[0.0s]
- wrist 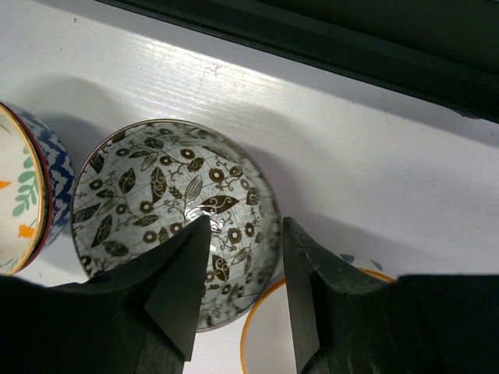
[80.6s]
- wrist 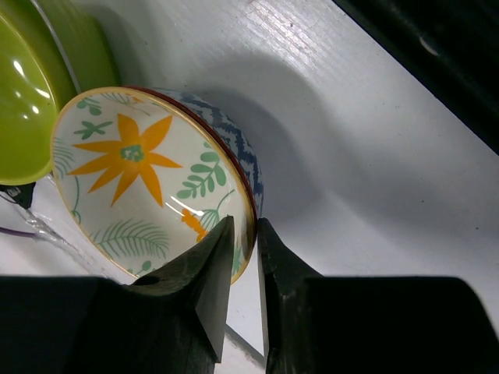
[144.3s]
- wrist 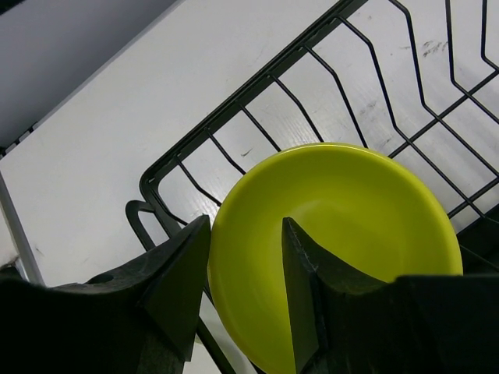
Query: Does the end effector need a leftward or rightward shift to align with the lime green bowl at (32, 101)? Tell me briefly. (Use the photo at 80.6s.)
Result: Left, I think.
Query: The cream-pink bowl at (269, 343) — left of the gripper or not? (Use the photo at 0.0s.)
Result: no
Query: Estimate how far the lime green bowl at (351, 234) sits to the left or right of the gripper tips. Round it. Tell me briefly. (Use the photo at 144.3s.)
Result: 5 cm right, approximately.
